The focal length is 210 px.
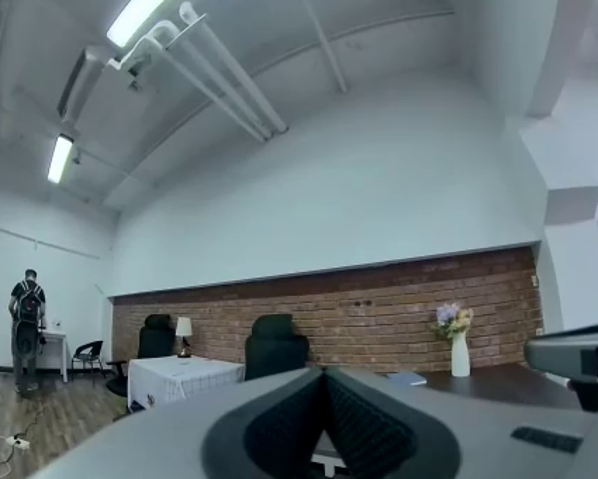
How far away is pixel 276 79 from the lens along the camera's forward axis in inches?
68.22

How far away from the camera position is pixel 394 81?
1.533m

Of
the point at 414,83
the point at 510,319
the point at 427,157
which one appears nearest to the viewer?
the point at 510,319

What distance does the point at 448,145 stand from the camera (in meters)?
1.162

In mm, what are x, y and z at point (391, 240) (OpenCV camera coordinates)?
(539, -4, 1166)

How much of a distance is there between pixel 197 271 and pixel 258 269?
2.397ft

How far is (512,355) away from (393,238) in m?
1.002

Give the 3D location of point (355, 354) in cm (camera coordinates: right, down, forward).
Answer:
(34.4, 71.5, 117.0)

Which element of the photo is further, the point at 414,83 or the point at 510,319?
the point at 414,83

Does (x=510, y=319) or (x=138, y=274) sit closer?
(x=510, y=319)

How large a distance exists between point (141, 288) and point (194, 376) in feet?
6.260

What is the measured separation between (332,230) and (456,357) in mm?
1041

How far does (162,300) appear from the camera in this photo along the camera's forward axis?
2.318 meters

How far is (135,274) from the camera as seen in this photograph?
8.514ft

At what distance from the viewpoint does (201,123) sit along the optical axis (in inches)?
84.19

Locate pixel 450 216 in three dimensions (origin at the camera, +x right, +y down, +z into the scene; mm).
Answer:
(858, -155, 1039)

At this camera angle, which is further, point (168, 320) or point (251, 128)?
point (168, 320)

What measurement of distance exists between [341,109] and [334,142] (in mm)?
391

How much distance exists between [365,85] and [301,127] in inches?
27.16

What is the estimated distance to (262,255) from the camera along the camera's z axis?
1.578m

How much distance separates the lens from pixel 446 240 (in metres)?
1.015

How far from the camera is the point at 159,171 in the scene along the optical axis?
276.1 cm

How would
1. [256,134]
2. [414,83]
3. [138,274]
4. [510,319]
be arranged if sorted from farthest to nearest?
[138,274] → [256,134] → [414,83] → [510,319]
